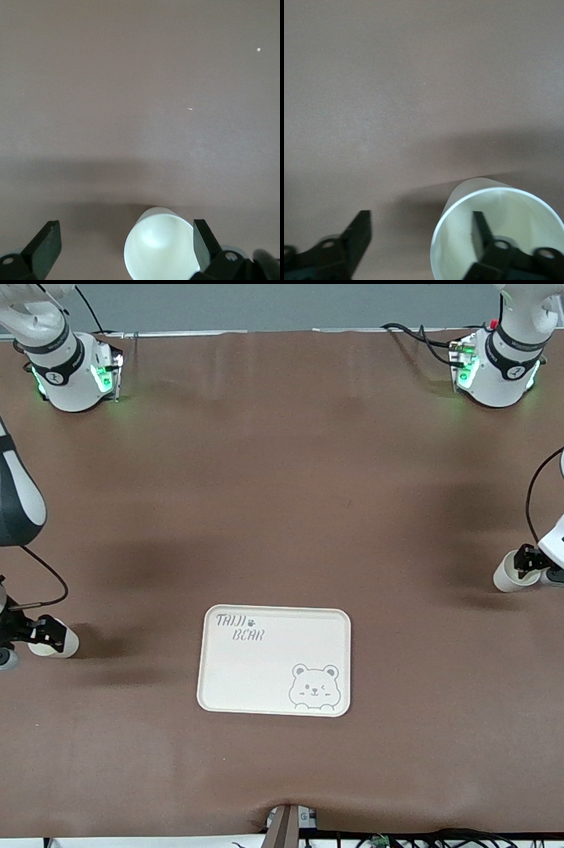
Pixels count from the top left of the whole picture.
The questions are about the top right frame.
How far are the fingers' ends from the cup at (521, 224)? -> 3.4 inches
